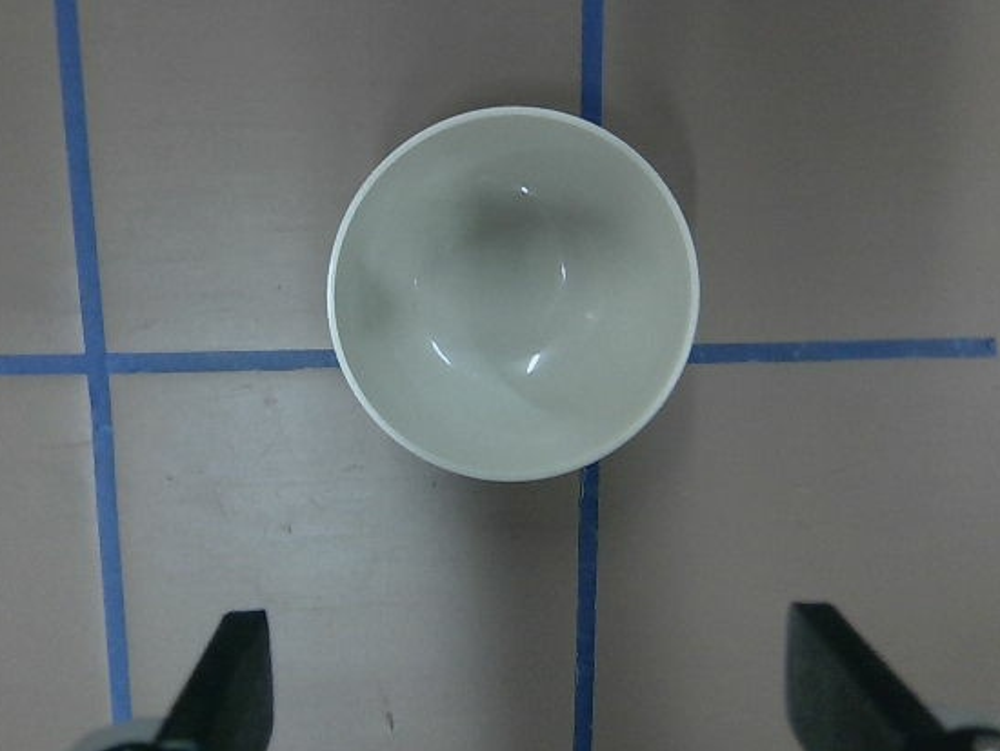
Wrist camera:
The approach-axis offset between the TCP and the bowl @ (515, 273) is 26 centimetres.
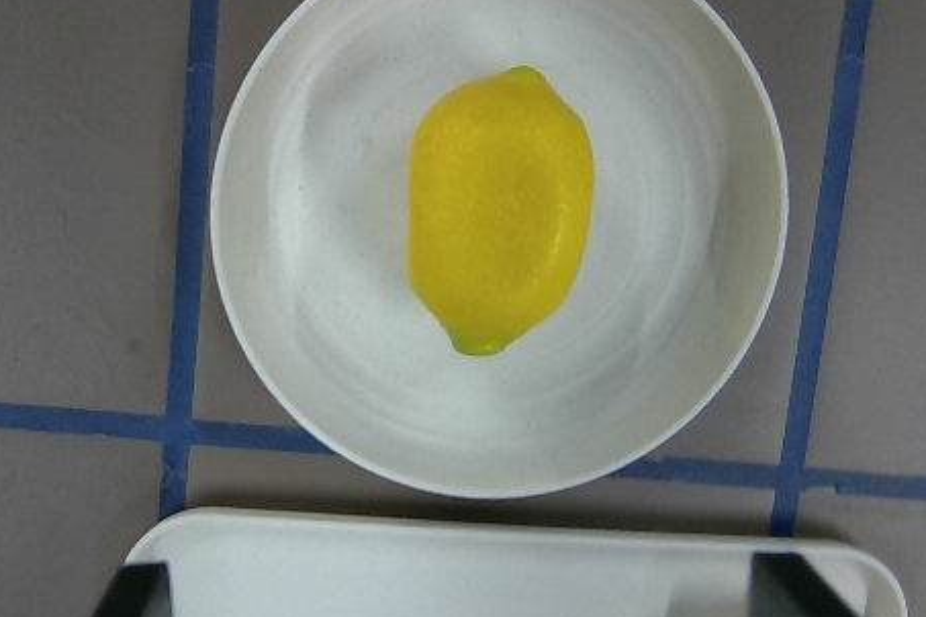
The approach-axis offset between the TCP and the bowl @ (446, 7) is 19 centimetres.
